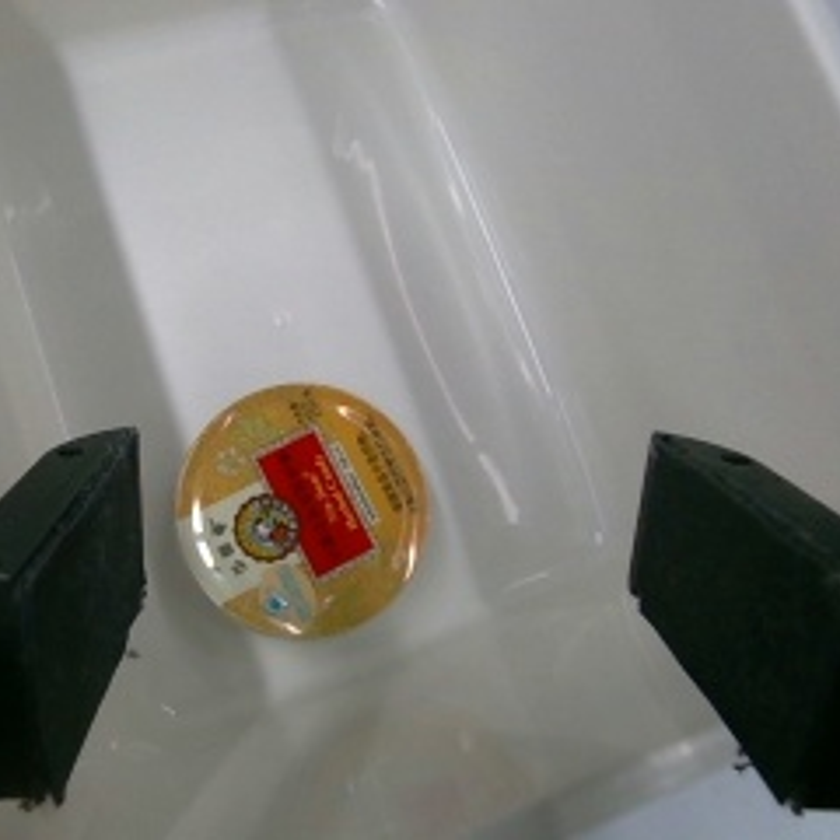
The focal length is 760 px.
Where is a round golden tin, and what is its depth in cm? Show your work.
Location: (302, 498)
Opposite edges: (176, 511), (425, 511)
Size in pixels = 425 - 176 = 249 px
Actual size ~ 6.8 cm
Depth = focal length * actual size / size in pixels = 760 * 6.8 / 249 = 20.8 cm
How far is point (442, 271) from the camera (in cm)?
25.5
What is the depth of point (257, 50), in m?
0.261
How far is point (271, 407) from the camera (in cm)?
21.3
